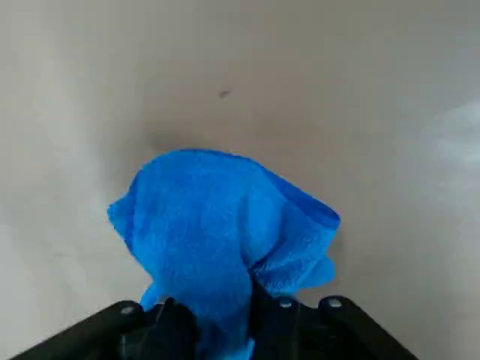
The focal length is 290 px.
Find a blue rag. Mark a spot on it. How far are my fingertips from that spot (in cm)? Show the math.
Where the fingertips would meet: pixel (225, 278), depth ~ 15.6 cm
Blue rag: pixel (207, 219), depth ~ 11.4 cm
Forward = object depth - fingertip depth = 11.4 - 15.6 = -4.2 cm
Right of the fingertips ~ -0.5 cm
Down from the fingertips ~ -3.7 cm
Straight-line distance = sqrt(forward**2 + right**2 + down**2) = sqrt((-4.2)**2 + (-0.5)**2 + (-3.7)**2) = 5.6 cm
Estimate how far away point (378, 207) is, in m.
0.185
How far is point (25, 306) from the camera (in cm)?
19.5
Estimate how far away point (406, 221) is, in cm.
18.9
